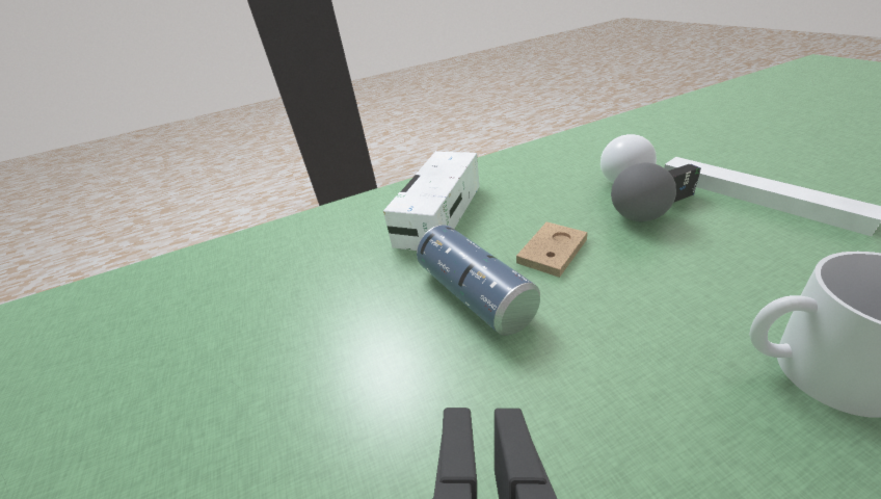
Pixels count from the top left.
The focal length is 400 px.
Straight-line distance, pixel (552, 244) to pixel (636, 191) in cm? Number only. 10.6
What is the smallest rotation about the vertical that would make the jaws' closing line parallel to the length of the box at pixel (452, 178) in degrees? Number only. 70
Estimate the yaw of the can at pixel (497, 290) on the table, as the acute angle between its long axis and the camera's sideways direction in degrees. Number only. 56
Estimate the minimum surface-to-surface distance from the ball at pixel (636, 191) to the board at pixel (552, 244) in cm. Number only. 4.8
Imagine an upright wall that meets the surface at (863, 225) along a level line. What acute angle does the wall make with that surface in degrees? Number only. 0
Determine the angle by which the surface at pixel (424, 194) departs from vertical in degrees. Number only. 90
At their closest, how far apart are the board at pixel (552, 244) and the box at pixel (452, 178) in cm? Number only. 9.0
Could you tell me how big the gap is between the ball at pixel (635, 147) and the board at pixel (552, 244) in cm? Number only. 11.2
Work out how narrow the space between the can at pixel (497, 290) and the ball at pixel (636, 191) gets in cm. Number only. 16.8
